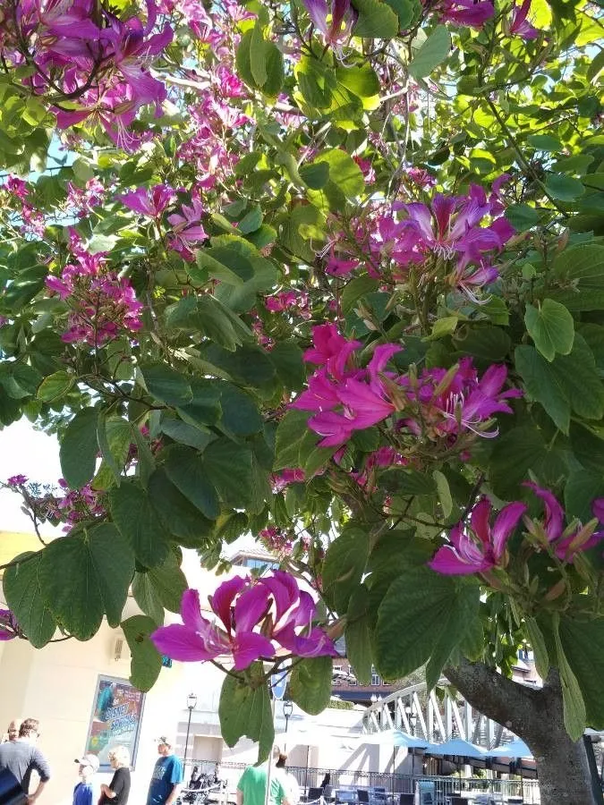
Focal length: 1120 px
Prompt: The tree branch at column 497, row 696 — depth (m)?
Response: 3.82 m

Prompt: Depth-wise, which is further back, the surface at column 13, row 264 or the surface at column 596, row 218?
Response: the surface at column 13, row 264

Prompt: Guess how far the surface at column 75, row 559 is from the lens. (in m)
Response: 2.80 m

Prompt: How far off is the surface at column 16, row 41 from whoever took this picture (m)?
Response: 2.64 m

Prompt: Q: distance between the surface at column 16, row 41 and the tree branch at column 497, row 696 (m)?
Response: 2.57 m

